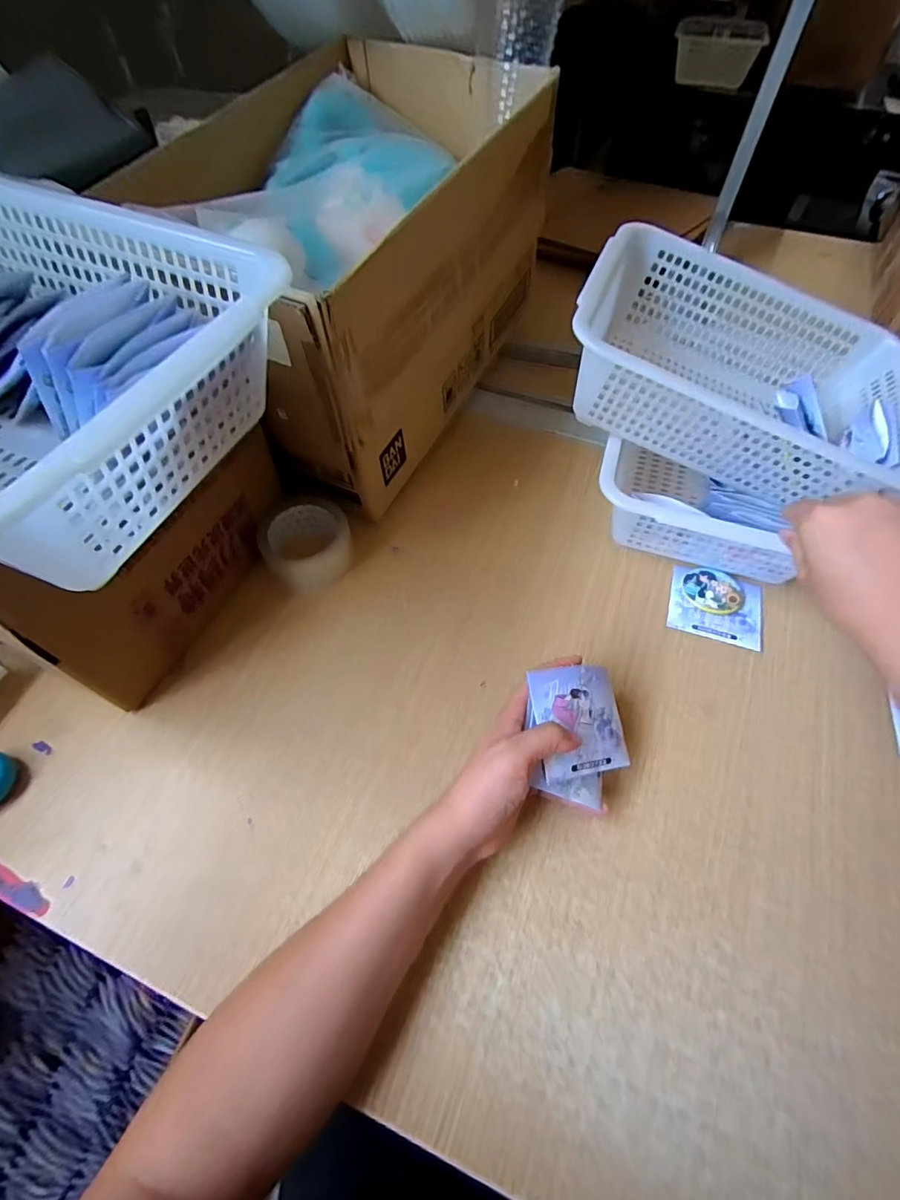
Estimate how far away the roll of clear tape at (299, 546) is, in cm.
55.3
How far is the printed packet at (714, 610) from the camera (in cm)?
53.1
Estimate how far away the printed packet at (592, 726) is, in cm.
41.1
